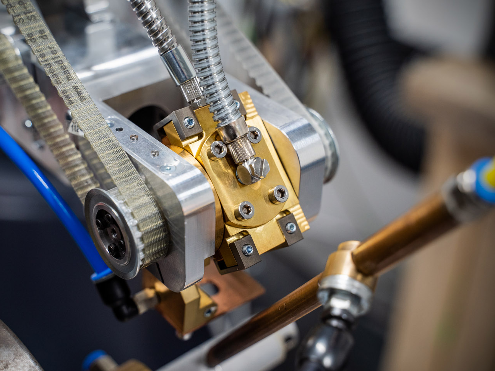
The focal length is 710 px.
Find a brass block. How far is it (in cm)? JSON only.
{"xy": [239, 192], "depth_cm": 39.5}
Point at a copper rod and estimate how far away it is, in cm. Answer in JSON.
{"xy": [365, 261], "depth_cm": 34.8}
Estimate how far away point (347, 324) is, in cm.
36.1
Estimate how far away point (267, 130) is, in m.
0.421
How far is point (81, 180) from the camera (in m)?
0.431
